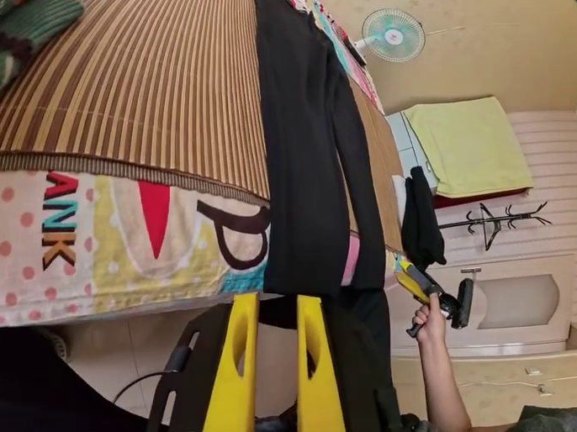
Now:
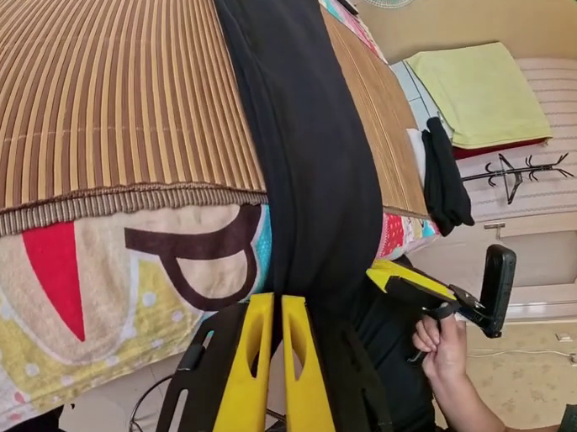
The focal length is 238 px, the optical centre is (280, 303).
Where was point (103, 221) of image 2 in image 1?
[186, 191]
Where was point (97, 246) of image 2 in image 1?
[181, 204]
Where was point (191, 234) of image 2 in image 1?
[233, 214]
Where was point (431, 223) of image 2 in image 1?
[405, 258]
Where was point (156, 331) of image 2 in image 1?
[199, 269]
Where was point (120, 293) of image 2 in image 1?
[187, 235]
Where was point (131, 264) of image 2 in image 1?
[197, 221]
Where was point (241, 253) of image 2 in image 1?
[259, 235]
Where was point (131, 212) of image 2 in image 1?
[202, 192]
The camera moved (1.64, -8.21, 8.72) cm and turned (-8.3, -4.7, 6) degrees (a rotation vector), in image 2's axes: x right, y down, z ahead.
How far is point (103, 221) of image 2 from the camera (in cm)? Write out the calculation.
In image 1: (186, 191)
Lens distortion: too large to triangulate
Depth ≈ 11.3 cm
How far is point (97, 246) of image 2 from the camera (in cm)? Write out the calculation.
In image 1: (181, 204)
Lens distortion: too large to triangulate
Depth ≈ 11.3 cm
